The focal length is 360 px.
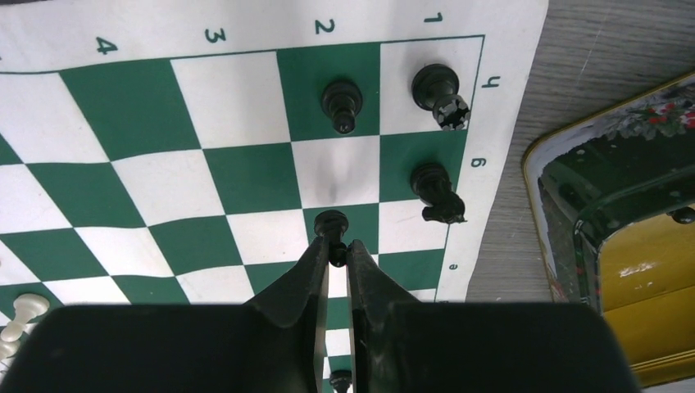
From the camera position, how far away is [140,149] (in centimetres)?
14.4

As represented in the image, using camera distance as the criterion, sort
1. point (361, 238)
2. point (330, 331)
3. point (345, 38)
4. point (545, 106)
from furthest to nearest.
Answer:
point (361, 238), point (545, 106), point (345, 38), point (330, 331)

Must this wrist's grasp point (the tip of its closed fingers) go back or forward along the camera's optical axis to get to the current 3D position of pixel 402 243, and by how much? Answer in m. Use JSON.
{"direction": "forward", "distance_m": 0.042}

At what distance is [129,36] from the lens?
0.383ft

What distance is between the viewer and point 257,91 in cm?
13.2

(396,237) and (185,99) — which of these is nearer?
(185,99)

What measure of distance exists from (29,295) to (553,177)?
0.272 meters

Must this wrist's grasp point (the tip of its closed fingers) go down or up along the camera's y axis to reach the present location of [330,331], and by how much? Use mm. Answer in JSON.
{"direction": "down", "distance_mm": 20}

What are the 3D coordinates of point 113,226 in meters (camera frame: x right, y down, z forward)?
(-0.110, 0.012, 0.169)

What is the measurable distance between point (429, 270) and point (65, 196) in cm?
18.7

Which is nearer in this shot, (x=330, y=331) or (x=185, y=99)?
(x=330, y=331)

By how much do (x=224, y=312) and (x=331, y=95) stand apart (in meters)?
0.108

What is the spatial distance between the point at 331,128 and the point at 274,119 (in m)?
0.023

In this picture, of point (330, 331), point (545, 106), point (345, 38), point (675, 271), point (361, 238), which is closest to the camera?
point (330, 331)

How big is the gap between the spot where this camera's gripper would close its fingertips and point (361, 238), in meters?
0.039

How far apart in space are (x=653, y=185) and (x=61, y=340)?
15.5 centimetres

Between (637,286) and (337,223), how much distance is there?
214 millimetres

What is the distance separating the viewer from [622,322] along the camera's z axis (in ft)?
0.785

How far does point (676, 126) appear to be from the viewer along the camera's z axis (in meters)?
0.127

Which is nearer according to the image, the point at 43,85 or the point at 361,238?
the point at 43,85

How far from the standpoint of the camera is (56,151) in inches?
5.57

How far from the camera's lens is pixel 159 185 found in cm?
15.6

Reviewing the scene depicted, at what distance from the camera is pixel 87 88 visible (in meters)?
0.126

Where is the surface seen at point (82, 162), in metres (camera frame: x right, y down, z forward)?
(-0.108, -0.016, 0.146)

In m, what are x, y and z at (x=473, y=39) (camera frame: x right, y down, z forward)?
(0.046, -0.057, 0.125)

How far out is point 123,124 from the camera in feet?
0.448

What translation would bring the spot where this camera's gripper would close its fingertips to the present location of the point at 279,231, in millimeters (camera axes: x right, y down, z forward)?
(-29, -3, 30)
